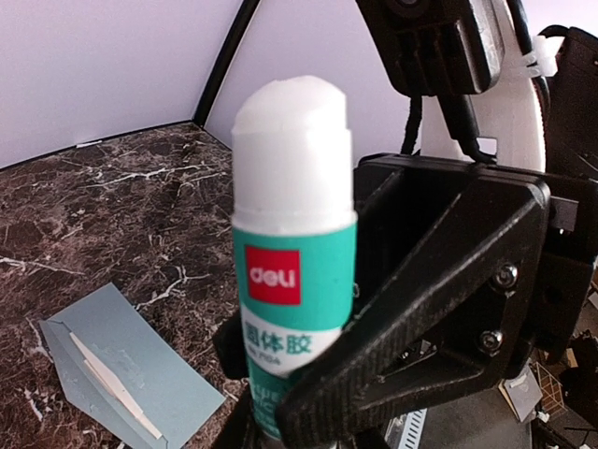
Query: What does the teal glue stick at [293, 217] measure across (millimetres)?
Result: About 21 mm.
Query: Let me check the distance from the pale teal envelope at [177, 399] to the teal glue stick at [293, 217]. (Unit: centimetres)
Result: 36.2 cm or so.
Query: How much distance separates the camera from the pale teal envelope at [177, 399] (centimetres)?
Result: The depth is 32.0 cm.
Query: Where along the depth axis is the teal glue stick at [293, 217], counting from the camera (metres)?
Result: That's 0.050 m.
